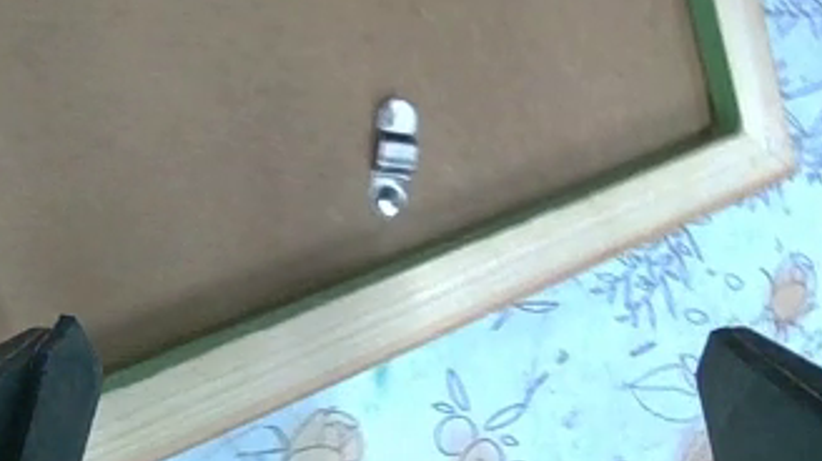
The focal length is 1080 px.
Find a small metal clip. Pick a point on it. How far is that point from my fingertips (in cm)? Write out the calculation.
Where the fingertips would meet: pixel (393, 341), depth ~ 14.9 cm
Small metal clip: pixel (399, 116), depth ~ 21.6 cm
Forward = object depth - fingertip depth = 21.6 - 14.9 = 6.7 cm
Right of the fingertips ~ 0.0 cm
Down from the fingertips ~ -3.6 cm
Distance = sqrt(forward**2 + right**2 + down**2) = sqrt(6.7**2 + 0.0**2 + (-3.6)**2) = 7.6 cm
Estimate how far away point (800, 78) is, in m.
0.289
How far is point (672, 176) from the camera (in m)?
0.250
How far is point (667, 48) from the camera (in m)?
0.254
